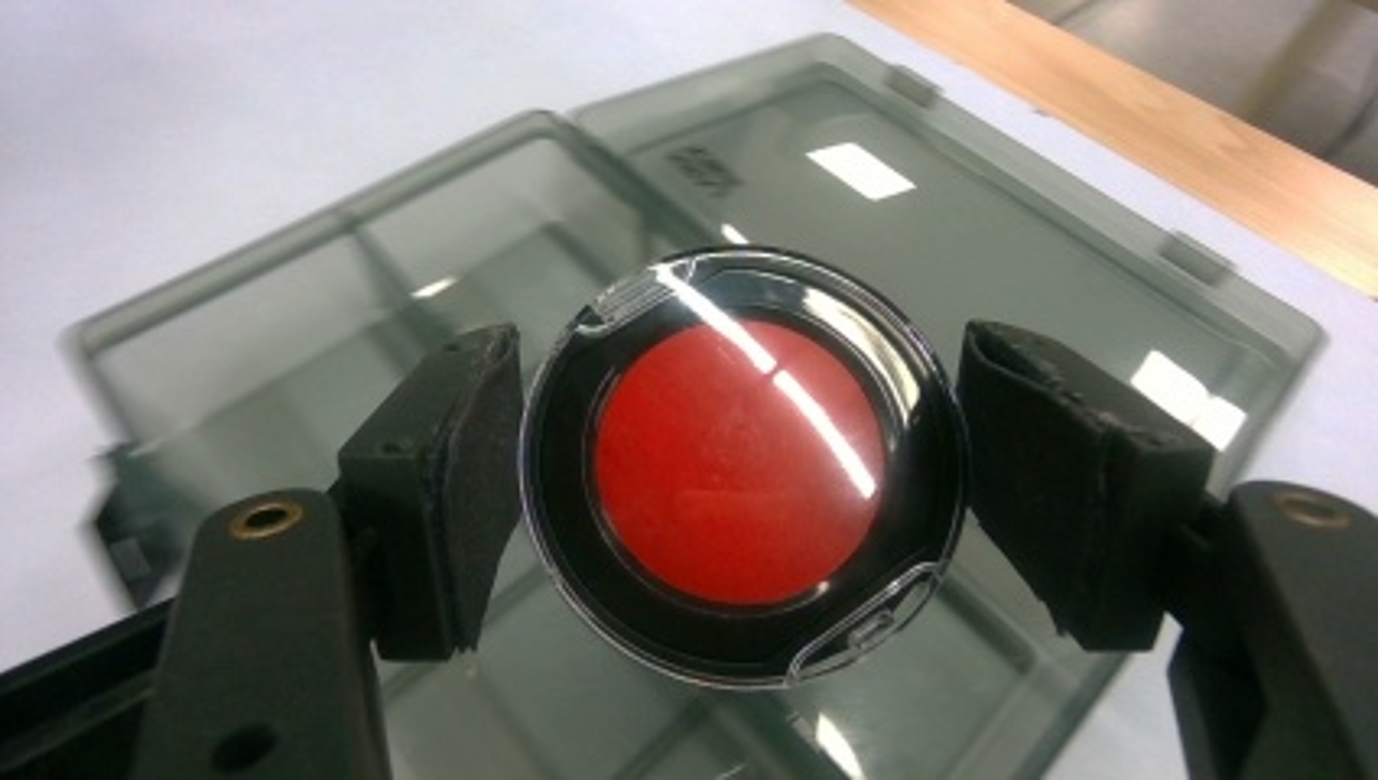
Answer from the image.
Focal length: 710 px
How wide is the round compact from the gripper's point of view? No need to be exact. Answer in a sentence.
A gripper closing on the round compact needs an opening of about 53 mm.
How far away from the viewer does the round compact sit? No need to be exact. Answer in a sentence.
The picture puts the round compact at a depth of 84 mm.
